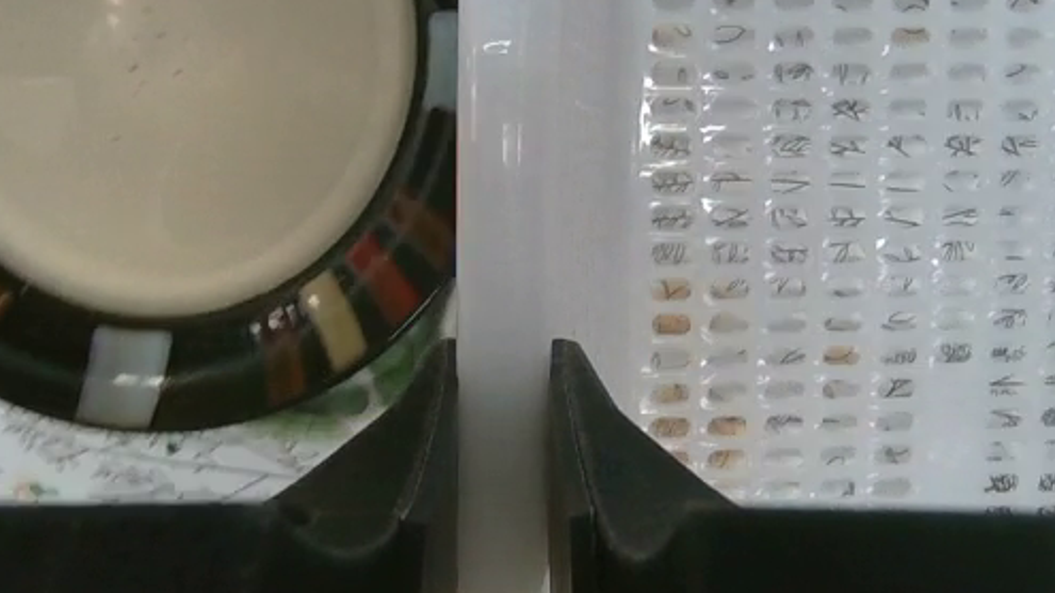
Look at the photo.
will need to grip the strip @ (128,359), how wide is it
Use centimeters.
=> 2.4cm.
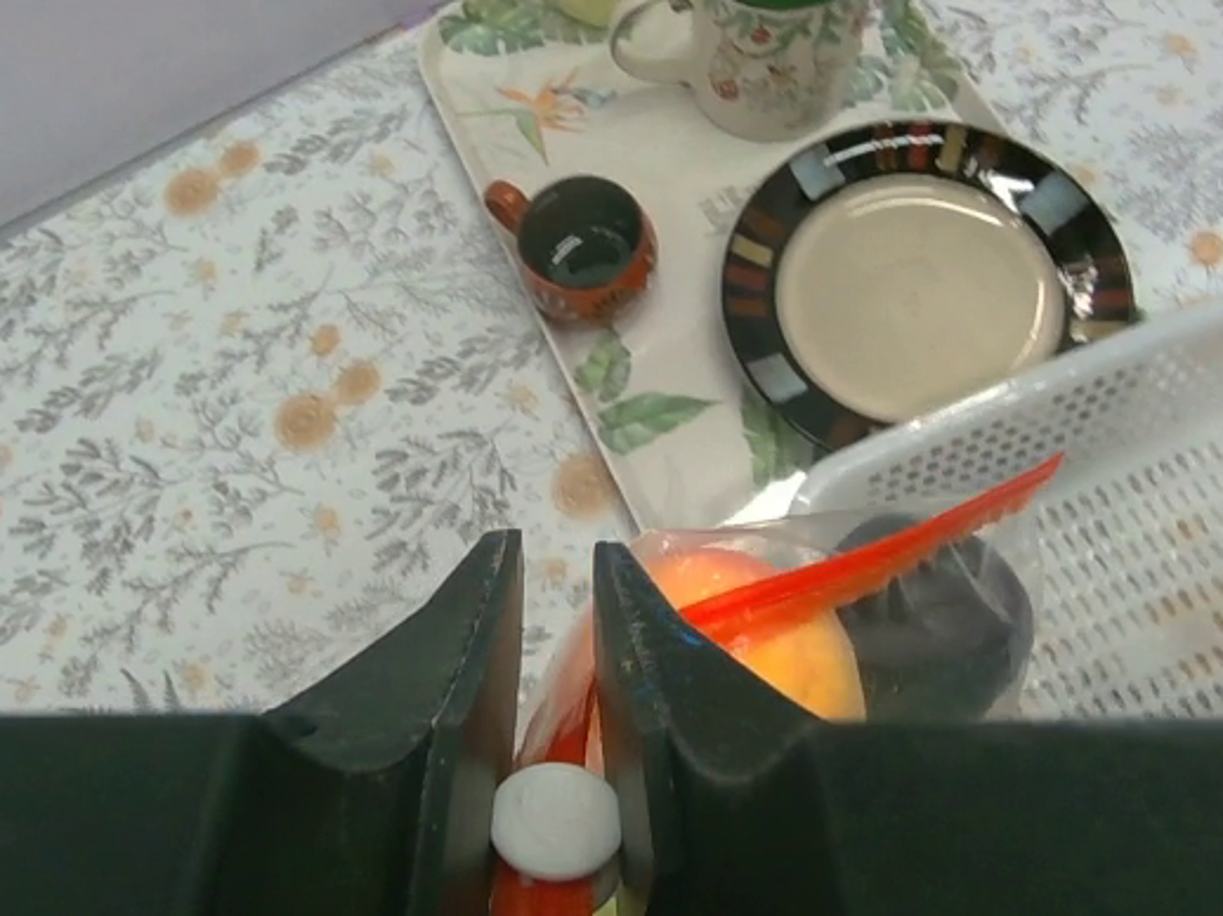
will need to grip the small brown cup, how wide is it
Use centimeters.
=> 7.5cm.
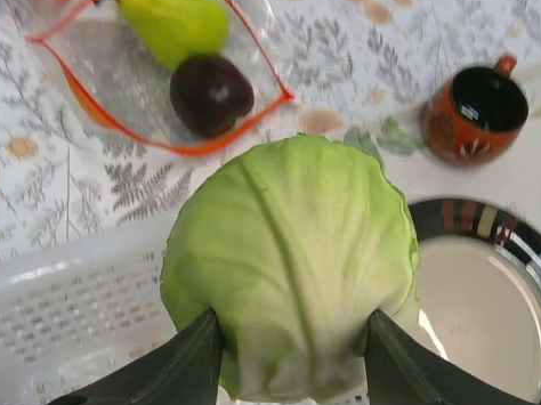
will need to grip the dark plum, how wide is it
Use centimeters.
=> 5.9cm.
